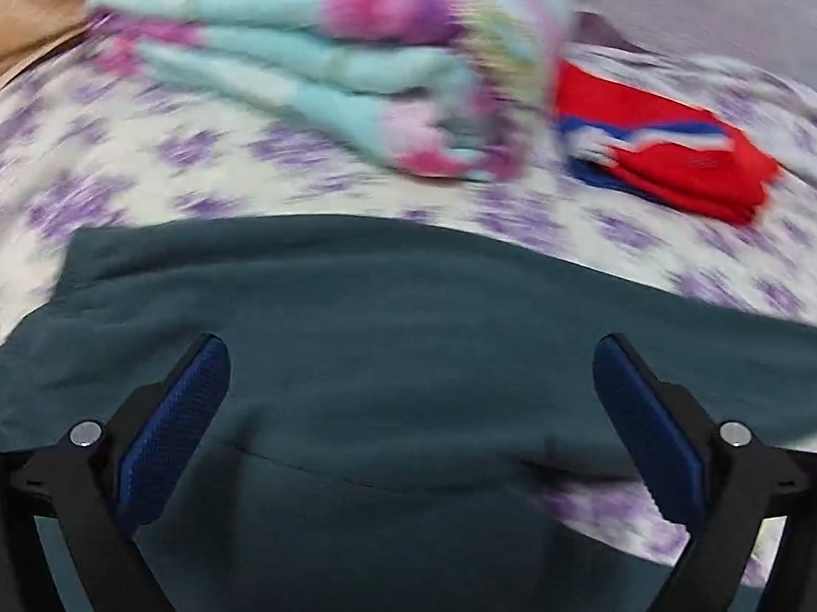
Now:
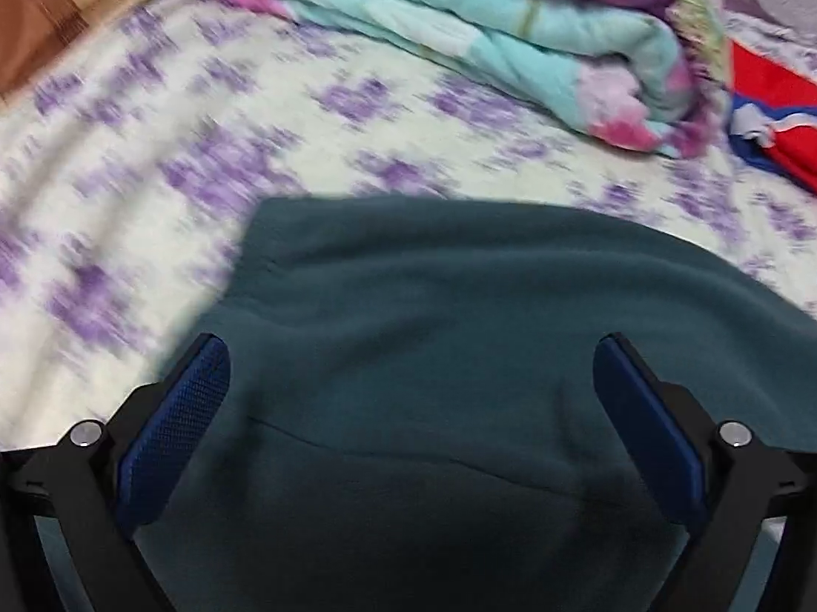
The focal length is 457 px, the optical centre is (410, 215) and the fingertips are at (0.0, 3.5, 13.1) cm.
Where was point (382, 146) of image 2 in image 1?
[202, 187]
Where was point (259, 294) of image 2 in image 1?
[76, 303]
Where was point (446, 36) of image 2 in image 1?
[273, 88]
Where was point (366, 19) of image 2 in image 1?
[209, 76]
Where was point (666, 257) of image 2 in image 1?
[422, 256]
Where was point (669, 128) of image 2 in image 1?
[479, 154]
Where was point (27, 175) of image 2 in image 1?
out of view
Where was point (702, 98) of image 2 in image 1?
[498, 119]
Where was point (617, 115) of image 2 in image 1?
[420, 146]
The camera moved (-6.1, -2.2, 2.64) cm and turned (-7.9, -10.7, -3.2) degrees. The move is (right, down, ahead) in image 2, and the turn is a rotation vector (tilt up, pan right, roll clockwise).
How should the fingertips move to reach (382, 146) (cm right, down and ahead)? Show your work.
In image 1: (202, 187)
Lens distortion: too large to triangulate
Depth ≈ 24.3 cm
Right of the camera = (x − centre x) × depth ÷ focal length = (382 − 410) × 24.3 ÷ 457 = -1.5 cm
Down from the camera = (y − centre y) × depth ÷ focal length = (146 − 215) × 24.3 ÷ 457 = -3.7 cm
From the fingertips = (right, down, depth) − fingertips = (-1.5, -3.7, 24.3) − (0.0, 3.5, 13.1) = (-1.5, -7.2, 11.2) cm
Would closing now pinch that exact spot? no
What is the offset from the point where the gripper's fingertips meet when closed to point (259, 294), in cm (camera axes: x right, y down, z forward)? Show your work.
In image 1: (76, 303)
Lens distortion: too large to triangulate
Depth ≈ 17.0 cm
Right of the camera ≈ -5.9 cm
Down from the camera ≈ 3.1 cm
From the fingertips = (right, down, depth) − fingertips = (-5.9, 3.1, 17.0) − (0.0, 3.5, 13.1) = (-5.9, -0.4, 3.9) cm
Would closing now pinch that exact spot? no
